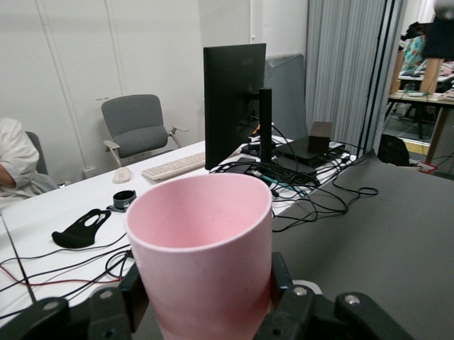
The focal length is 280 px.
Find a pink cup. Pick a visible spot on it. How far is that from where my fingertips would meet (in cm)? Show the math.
Where the fingertips would meet: at (211, 276), depth ~ 16.4 cm
Pink cup: at (199, 229), depth ~ 16.2 cm
Forward = object depth - fingertip depth = 16.2 - 16.4 = -0.2 cm
Right of the fingertips ~ -0.7 cm
Down from the fingertips ~ -2.9 cm
Total distance = sqrt(forward**2 + right**2 + down**2) = sqrt((-0.2)**2 + (-0.7)**2 + (-2.9)**2) = 3.0 cm
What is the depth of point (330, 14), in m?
2.118
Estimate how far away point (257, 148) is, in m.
1.198
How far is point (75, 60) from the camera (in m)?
1.863
